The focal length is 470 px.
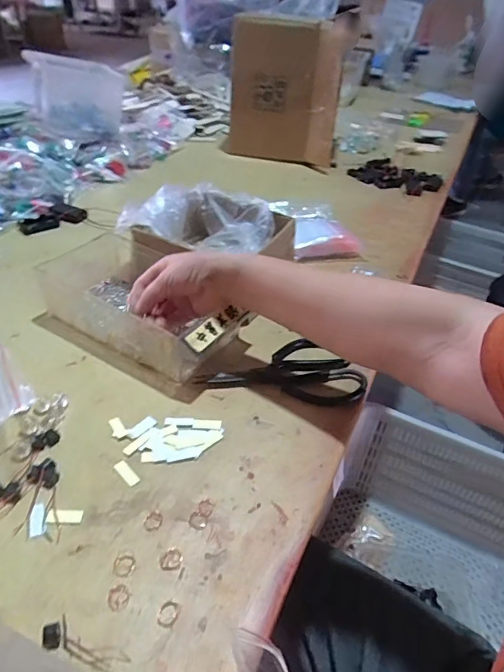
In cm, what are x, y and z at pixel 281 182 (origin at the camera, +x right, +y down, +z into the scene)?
(7.5, -39.3, 119.1)

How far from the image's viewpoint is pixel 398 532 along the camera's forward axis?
3.866 feet

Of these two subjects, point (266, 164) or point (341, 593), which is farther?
point (266, 164)

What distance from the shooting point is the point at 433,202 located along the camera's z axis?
39.63 inches

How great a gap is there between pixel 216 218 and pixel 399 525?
3.037 feet

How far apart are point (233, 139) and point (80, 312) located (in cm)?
75.0

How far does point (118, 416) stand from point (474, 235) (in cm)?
194.5

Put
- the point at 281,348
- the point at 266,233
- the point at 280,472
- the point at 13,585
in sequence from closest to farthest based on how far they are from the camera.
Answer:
1. the point at 13,585
2. the point at 280,472
3. the point at 281,348
4. the point at 266,233

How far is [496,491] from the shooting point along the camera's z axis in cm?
106.5

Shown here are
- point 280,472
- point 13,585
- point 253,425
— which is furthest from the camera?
point 253,425

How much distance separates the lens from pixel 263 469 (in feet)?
1.395

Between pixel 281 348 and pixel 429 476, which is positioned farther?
pixel 429 476

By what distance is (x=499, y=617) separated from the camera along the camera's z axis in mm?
1013

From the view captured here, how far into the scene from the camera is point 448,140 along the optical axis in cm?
142.8

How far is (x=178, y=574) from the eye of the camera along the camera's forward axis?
0.346 m

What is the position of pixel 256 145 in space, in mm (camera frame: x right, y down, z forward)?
(12, -469, 1145)

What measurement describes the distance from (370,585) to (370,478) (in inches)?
26.53

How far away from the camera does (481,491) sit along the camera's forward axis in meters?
1.080

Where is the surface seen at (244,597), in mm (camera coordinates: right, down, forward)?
(-6, 186, 331)

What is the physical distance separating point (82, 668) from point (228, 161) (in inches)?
43.68

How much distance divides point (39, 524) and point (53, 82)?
1.001 meters

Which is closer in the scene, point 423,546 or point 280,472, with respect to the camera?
point 280,472

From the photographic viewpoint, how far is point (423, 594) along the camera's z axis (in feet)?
3.444
